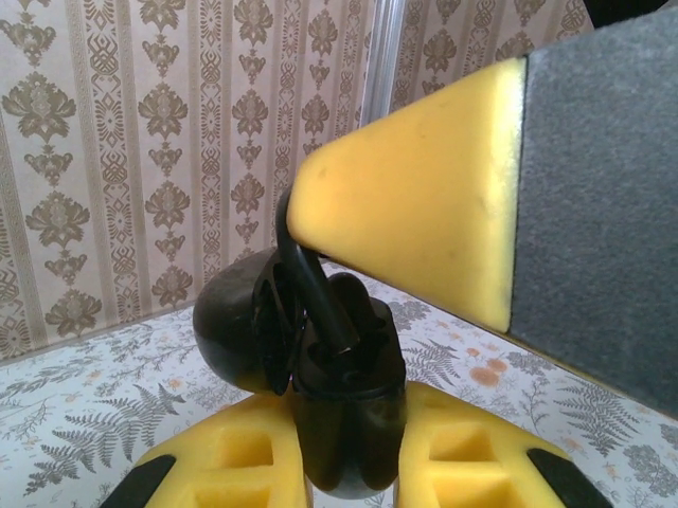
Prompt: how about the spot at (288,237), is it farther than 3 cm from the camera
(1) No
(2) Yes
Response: (2) Yes

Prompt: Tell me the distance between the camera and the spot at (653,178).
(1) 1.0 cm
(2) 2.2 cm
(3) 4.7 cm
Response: (3) 4.7 cm

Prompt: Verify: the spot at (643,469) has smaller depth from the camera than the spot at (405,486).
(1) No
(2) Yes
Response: (1) No

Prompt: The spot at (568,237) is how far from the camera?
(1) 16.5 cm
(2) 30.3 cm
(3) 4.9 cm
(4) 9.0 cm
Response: (3) 4.9 cm

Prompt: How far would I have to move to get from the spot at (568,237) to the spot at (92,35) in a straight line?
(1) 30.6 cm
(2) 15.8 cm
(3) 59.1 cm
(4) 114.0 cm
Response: (3) 59.1 cm

